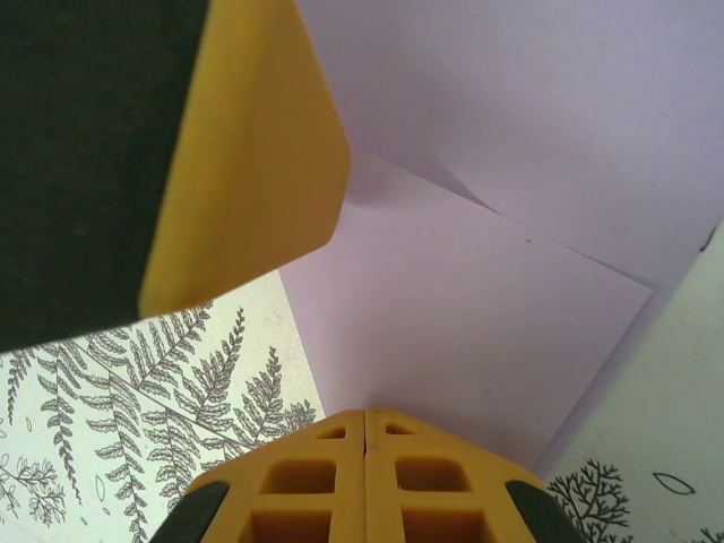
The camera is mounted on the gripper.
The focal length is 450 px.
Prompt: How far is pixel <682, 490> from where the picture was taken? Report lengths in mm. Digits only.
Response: 72

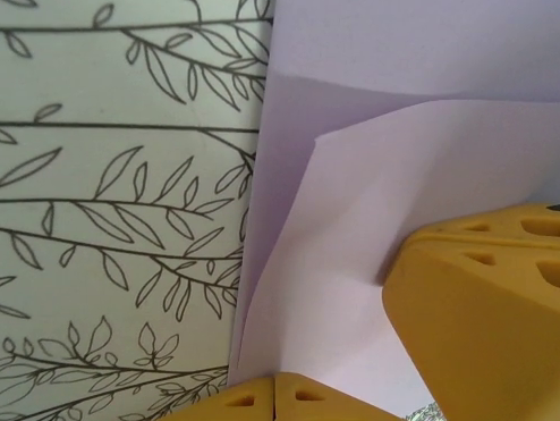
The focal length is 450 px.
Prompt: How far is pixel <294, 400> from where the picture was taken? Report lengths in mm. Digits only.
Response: 77

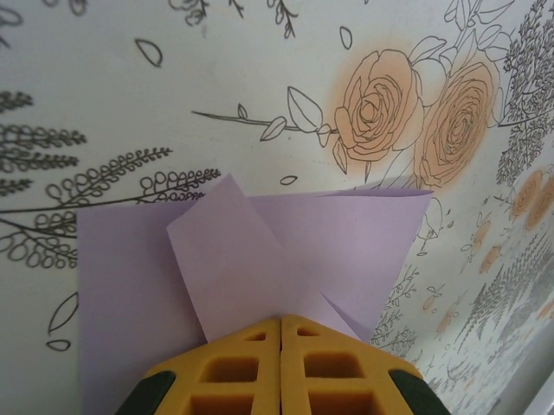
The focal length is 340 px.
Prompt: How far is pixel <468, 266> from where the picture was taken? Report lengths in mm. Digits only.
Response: 172

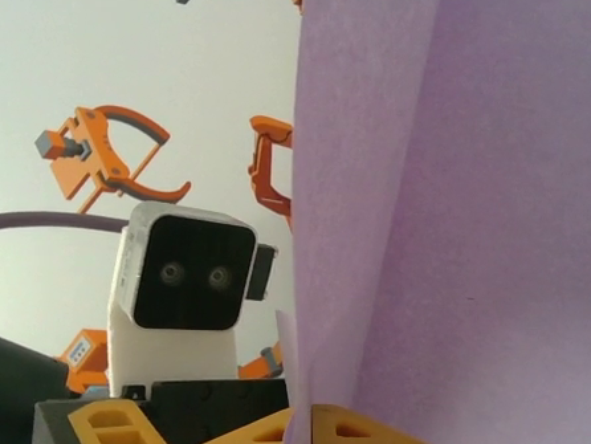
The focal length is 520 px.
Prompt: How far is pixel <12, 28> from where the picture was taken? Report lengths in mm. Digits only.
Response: 602

